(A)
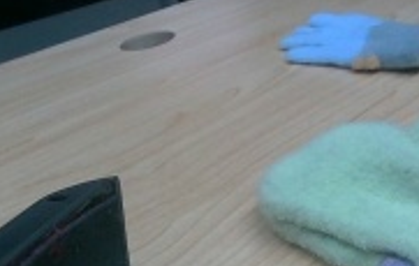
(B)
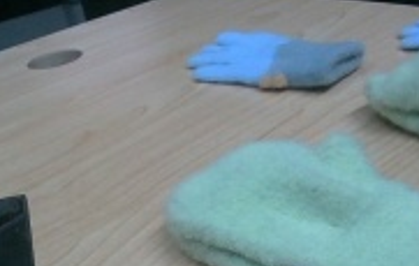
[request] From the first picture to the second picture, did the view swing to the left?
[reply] no
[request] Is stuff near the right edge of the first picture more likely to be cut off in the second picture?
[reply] no
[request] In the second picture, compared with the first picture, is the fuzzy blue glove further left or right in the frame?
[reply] left
